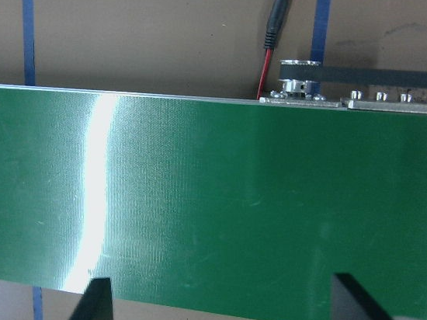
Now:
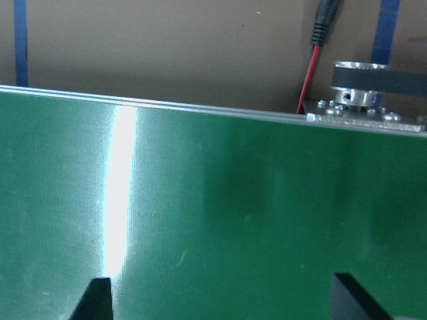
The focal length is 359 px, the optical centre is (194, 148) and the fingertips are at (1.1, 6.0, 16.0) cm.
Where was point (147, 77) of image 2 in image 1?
[135, 77]
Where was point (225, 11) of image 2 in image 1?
[197, 24]
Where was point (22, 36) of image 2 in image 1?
[30, 46]
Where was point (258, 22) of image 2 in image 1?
[223, 32]
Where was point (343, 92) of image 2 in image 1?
[287, 83]
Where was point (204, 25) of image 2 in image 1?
[181, 35]
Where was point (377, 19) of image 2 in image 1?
[313, 28]
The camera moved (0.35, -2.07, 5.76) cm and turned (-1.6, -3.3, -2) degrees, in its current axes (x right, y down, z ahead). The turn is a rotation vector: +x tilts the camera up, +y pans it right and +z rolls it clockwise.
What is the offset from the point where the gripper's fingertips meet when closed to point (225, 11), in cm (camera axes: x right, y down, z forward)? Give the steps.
Same point in image 1: (197, 24)
Lens distortion: small
Corrected for the turn = (197, 24) rotated by (1.6, 3.3, 2) degrees = (222, 13)
Disparity in x = 222 - 225 = -3 px, too small to triangulate
Depth ~ 22.4 cm
Right of the camera = (x - centre x) * depth / focal length = (225 - 194) * 22.4 / 359 = 1.9 cm
Down from the camera = (y - centre y) * depth / focal length = (11 - 148) * 22.4 / 359 = -8.5 cm
Offset = (right, down, depth) - fingertips = (1.9, -8.5, 22.4) - (1.1, 6.0, 16.0) = (0.8, -14.5, 6.4) cm
Is that point where the fingertips would close? no
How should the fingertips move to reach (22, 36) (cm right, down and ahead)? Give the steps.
Same point in image 1: (30, 46)
Lens distortion: small
Corrected for the turn = (30, 46) rotated by (1.6, 3.3, 2) degrees = (57, 32)
Disparity in x = 57 - 22 = 35 px
Pixels from centre = 57 - 194 = -137 px
Depth = (focal length * move right - pixels from centre * move ahead) / disparity = (359 * 0.35 - (-137) * 5.76) / 35 = (125.65 - (-789.12)) / 35 = 914.77 / 35 = 26.1 cm
Right of the camera = (x - centre x) * depth / focal length = (22 - 194) * 26.1 / 359 = -12.5 cm
Down from the camera = (y - centre y) * depth / focal length = (36 - 148) * 26.1 / 359 = -8.1 cm
Offset = (right, down, depth) - fingertips = (-12.5, -8.1, 26.1) - (1.1, 6.0, 16.0) = (-13.6, -14.1, 10.1) cm
Is that point where the fingertips would close? no
